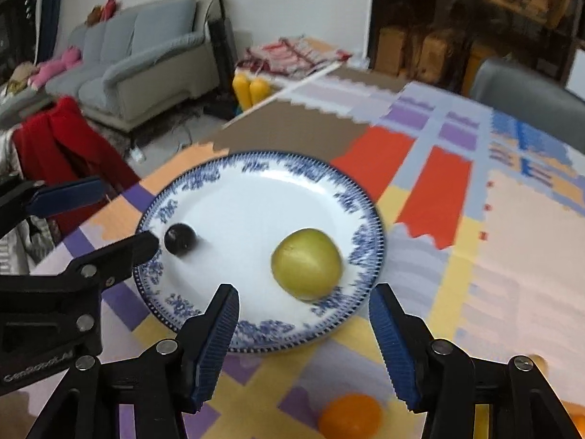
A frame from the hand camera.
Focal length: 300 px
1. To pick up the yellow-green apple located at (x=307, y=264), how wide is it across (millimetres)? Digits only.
47
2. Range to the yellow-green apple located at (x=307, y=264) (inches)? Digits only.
7.2
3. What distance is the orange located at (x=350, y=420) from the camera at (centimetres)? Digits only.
13.0
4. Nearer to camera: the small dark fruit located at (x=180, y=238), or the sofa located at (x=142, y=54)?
small dark fruit
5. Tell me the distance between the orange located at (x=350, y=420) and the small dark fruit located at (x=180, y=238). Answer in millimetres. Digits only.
181
